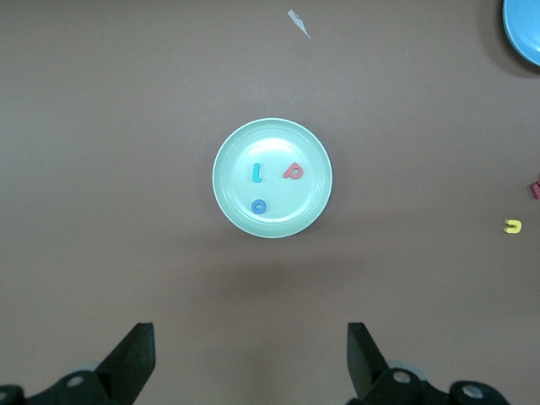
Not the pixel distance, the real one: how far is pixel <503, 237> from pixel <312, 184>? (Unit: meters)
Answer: 0.352
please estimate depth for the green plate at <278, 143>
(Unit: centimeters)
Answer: 54.9
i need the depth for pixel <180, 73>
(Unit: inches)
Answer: 21.3
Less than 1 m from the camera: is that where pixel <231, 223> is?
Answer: yes
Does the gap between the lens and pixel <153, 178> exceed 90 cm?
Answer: no
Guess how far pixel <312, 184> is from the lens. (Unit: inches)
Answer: 21.8
